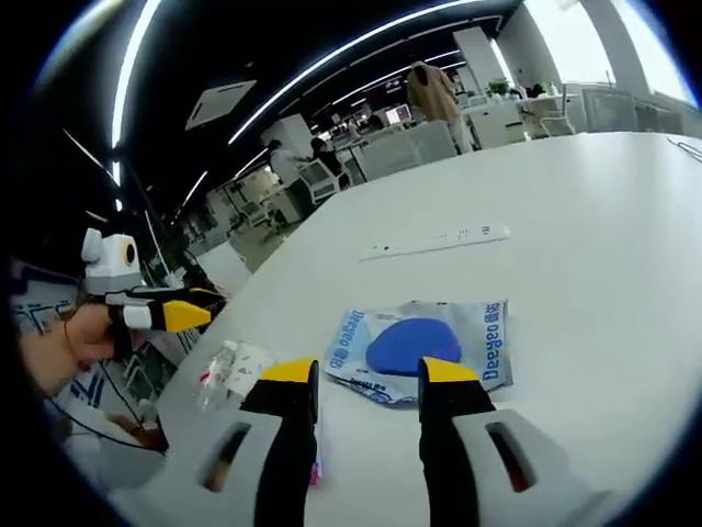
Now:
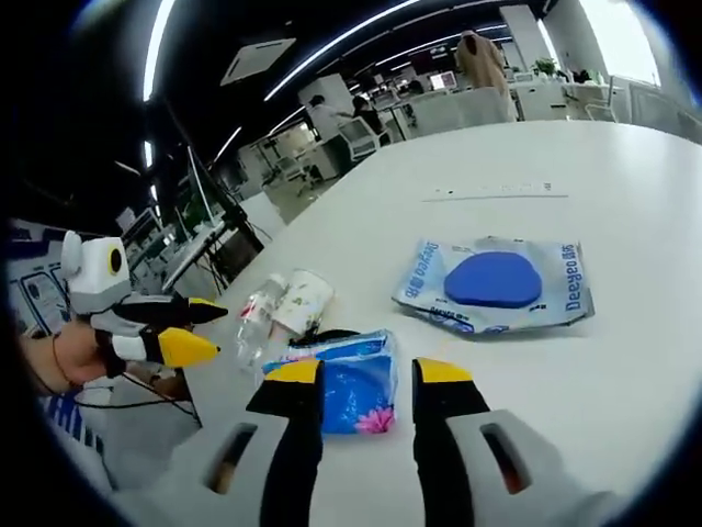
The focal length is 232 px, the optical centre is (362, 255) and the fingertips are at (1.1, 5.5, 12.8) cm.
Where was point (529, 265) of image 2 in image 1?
[449, 331]
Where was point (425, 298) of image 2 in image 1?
[347, 368]
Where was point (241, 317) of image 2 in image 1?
[201, 382]
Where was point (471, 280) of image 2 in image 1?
[391, 350]
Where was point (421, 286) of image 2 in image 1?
[345, 356]
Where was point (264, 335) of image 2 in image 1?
[222, 397]
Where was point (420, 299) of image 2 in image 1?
[343, 369]
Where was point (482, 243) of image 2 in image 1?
[405, 308]
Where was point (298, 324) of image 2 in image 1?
[244, 390]
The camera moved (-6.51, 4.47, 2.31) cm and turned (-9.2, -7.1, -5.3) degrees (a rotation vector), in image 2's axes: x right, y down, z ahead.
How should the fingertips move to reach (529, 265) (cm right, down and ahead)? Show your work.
Same point in image 1: (449, 331)
Lens distortion: too large to triangulate
Depth by eye ~ 20.5 cm
Right of the camera ~ 18.1 cm
Down from the camera ~ 1.0 cm
Offset = (right, down, depth) - fingertips = (18.1, 1.0, 20.5) - (1.1, 5.5, 12.8) = (17.0, -4.5, 7.7) cm
Would closing now pinch that exact spot? no
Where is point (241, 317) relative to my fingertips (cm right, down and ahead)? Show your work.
Same point in image 1: (201, 382)
Lens distortion: too large to triangulate
Depth by eye ~ 30.6 cm
Right of the camera ~ -18.2 cm
Down from the camera ~ 9.4 cm
Offset = (right, down, depth) - fingertips = (-18.2, 9.4, 30.6) - (1.1, 5.5, 12.8) = (-19.3, 3.9, 17.8) cm
Would closing now pinch that exact spot? no
